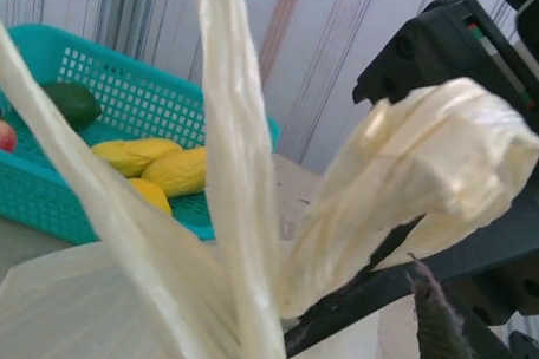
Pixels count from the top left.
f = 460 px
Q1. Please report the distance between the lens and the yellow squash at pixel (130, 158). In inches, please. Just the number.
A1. 21.2

